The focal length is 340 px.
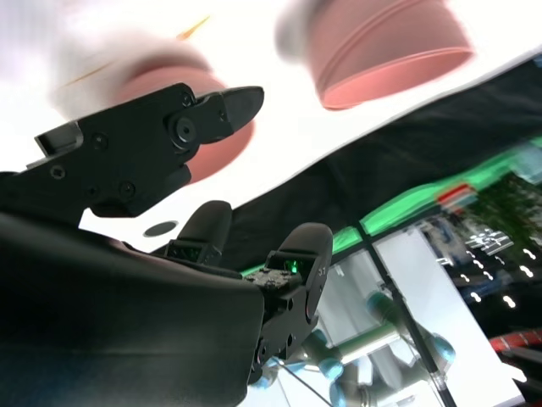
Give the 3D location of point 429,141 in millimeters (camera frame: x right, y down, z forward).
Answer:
(401, -166, 854)

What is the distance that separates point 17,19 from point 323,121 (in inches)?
14.68

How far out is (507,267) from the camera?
158.37 inches

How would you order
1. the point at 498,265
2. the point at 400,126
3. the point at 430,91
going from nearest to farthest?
the point at 430,91, the point at 400,126, the point at 498,265

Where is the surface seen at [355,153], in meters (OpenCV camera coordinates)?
(0.213, -0.138, 0.870)

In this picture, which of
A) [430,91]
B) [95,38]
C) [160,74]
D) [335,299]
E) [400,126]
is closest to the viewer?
[95,38]

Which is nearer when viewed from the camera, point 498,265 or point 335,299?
point 335,299

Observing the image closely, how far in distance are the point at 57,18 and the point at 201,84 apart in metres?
0.116

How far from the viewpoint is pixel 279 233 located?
936 mm

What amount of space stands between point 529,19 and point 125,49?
1.864 ft

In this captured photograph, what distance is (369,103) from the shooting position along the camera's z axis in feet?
1.660

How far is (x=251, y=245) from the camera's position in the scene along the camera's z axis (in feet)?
3.135

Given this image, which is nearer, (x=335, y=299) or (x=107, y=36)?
(x=107, y=36)

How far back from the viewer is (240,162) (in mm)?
469

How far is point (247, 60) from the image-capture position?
29.2 cm

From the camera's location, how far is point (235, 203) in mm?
614

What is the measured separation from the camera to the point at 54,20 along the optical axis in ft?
0.614

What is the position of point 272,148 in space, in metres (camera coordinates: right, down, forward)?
(-0.002, -0.082, 0.479)

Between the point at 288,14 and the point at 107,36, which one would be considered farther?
the point at 288,14

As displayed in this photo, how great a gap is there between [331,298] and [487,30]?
5.692 ft

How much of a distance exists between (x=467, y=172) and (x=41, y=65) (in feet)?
3.056

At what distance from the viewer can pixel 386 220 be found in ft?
3.476

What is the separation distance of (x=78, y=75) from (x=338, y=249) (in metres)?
0.945
